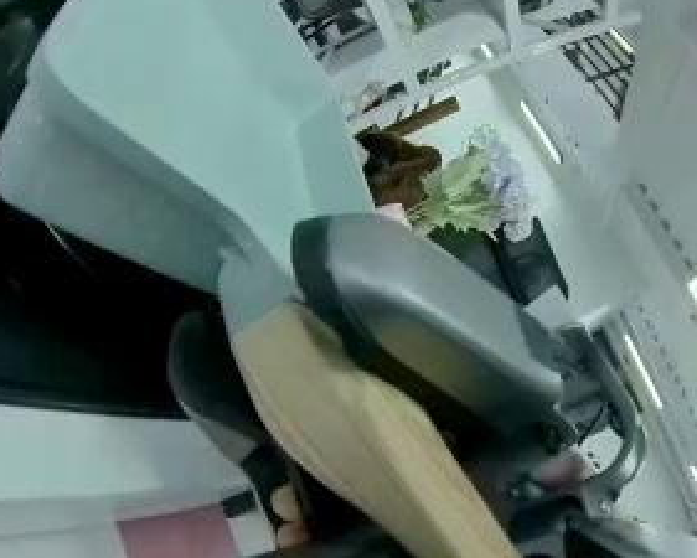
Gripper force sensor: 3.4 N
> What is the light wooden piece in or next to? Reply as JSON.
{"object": "light wooden piece", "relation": "in", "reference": "gripper"}
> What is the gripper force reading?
3.4 N
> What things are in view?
Gripper, pale aqua object with wooden part, flowers, white racks, strip lights
> Not the pixel distance, the real one: how far is the spot at pixel (693, 93) from the point at pixel (450, 541)? Use a full sentence.
Going straight from the spot at pixel (693, 93) to the point at pixel (450, 541) covers 326.4 centimetres.
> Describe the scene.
A gripper with grey, rounded fingers is closed around a light wooden piece attached to a pale aqua, smooth-sided object. Behind it are a bunch of pale purple flowers with green leaves, something brown, and white shelving or racks. The view is tilted, with bright strip lights on the right and a dark surface on the left.
> In terms of distance from the camera, does the spot at pixel (693, 93) exceed the point at pixel (450, 541)?
yes
